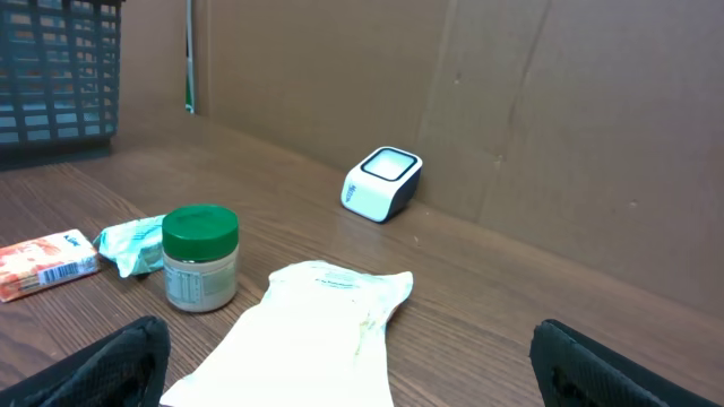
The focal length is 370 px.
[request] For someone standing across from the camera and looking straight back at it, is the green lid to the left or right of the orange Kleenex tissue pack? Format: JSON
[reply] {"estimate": "left"}
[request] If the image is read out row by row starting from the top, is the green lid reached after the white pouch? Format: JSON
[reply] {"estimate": "no"}
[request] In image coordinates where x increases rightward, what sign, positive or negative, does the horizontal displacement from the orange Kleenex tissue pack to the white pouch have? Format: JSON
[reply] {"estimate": "positive"}
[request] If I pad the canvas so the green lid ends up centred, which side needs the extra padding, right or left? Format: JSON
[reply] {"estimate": "left"}
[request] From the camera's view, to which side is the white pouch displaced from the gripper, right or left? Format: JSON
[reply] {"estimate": "left"}
